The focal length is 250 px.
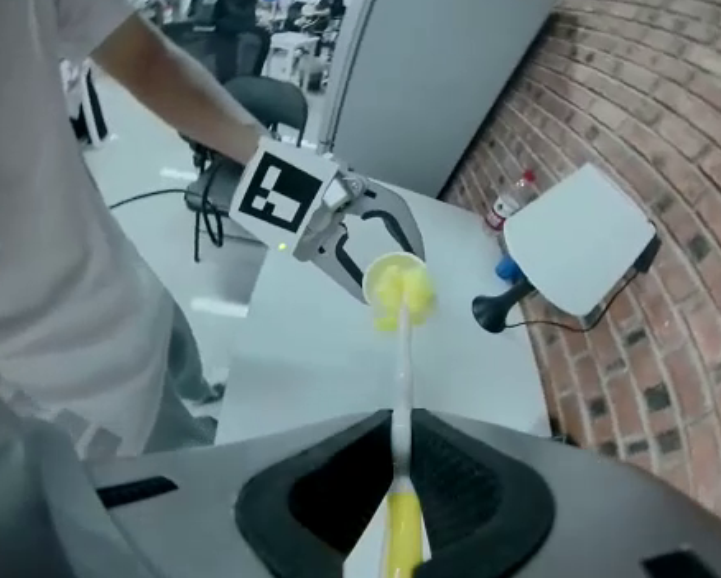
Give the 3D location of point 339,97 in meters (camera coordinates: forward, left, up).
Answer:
(0.706, 0.088, 0.623)

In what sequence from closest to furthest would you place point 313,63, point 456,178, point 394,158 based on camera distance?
point 394,158
point 456,178
point 313,63

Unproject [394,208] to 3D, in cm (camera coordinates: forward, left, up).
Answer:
(23.9, -3.2, 8.1)

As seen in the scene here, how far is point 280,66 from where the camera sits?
235.8 centimetres

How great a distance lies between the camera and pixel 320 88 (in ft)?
9.583

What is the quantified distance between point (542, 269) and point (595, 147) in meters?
0.400

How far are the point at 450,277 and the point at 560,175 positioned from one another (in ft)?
1.290

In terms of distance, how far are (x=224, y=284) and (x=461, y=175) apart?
123.7 cm

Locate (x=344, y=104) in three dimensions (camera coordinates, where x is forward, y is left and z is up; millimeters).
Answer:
(723, 71, 610)

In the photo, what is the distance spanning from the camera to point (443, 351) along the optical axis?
43.4 cm

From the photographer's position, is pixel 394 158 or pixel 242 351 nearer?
pixel 242 351

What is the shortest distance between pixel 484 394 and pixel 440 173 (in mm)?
848

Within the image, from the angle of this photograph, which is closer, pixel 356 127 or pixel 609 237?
pixel 609 237

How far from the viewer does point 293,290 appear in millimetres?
427

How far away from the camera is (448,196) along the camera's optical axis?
3.436ft

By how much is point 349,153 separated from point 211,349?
99.7cm

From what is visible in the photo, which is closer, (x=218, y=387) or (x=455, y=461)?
(x=455, y=461)

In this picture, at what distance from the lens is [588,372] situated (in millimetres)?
347

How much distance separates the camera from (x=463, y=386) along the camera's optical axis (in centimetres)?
40.4

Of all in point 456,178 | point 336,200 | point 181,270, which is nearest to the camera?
point 336,200

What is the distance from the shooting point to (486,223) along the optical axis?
659 mm

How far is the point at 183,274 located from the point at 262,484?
1455mm

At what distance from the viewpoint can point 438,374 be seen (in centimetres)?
40.7
